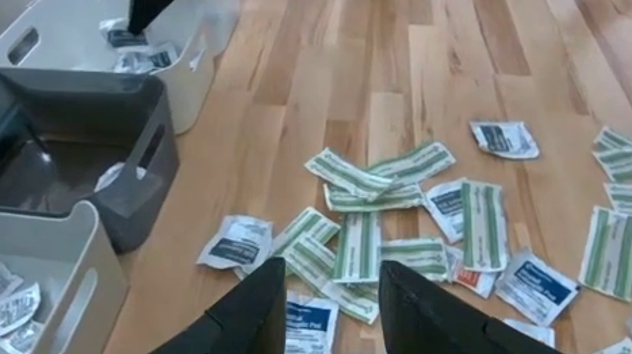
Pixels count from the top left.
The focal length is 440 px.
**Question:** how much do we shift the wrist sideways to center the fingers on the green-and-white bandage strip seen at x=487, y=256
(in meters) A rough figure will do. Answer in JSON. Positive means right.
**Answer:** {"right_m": 0.13}

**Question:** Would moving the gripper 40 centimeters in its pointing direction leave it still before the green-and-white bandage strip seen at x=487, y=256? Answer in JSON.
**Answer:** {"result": false}

